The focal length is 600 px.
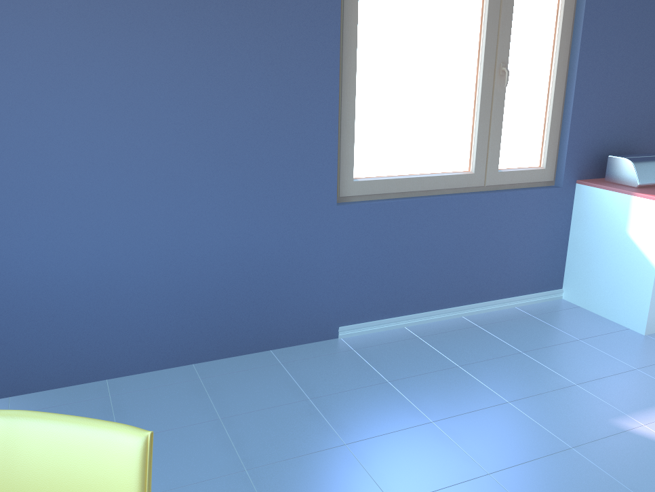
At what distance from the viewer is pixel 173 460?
2161 mm

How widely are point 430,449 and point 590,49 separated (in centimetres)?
243

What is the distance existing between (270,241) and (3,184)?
3.76ft

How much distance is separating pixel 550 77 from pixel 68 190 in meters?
2.61

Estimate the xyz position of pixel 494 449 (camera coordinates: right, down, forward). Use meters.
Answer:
(0.63, 0.76, 2.26)

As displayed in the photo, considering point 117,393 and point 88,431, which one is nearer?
point 88,431

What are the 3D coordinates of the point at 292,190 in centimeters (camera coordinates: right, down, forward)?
(-17, -26, 284)

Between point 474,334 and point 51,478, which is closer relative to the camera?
point 51,478

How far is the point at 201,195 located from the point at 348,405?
43.8 inches

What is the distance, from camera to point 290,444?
89.3 inches

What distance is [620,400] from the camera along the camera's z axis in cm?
261

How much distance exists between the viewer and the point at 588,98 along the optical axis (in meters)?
3.45

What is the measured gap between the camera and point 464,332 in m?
3.26

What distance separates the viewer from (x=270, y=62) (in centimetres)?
264

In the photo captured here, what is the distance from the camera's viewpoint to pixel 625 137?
3.66 m

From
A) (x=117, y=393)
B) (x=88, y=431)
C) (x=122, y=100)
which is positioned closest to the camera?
(x=88, y=431)

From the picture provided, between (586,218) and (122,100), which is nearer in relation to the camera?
(122,100)

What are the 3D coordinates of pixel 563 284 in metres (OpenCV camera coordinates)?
(1.47, 0.24, 3.77)

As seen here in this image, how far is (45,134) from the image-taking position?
235 cm

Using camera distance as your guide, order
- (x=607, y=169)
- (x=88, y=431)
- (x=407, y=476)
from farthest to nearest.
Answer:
(x=607, y=169) > (x=407, y=476) > (x=88, y=431)

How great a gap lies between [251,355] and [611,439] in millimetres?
1615

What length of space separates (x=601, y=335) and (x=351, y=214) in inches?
60.2

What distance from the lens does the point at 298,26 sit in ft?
8.68
